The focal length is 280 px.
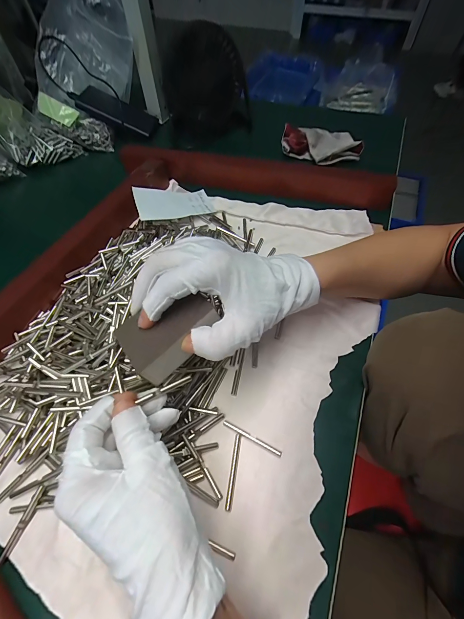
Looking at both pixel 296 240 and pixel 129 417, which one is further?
pixel 296 240

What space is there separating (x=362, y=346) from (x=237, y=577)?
212mm

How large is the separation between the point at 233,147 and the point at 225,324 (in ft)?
1.580

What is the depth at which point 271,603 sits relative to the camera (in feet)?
0.616

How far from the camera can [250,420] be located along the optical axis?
24.9 centimetres

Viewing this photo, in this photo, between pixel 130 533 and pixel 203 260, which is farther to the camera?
pixel 203 260

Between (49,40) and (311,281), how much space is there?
0.591 meters

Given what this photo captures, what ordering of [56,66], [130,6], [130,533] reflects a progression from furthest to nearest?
[56,66], [130,6], [130,533]

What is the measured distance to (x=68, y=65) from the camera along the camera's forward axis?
0.482 m

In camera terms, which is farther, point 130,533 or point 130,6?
point 130,6

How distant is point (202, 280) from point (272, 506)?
180 mm

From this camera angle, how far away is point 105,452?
0.562ft

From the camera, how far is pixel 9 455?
0.239 metres

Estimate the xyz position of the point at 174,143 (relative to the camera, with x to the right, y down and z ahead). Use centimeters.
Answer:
(-11.7, -33.6, 57.1)

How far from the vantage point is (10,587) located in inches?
7.82

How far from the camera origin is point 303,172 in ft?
1.227

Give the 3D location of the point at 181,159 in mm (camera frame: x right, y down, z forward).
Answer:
(-77, -227, 427)

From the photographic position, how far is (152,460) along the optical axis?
0.158m

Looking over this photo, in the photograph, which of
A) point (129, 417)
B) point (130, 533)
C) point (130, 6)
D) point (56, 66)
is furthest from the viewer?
point (56, 66)

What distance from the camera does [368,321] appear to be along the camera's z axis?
11.63 inches

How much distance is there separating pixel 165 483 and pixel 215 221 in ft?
1.039

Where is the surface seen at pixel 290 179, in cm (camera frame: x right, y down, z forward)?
(8.2, -18.1, 39.2)

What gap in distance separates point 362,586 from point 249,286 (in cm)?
38.1
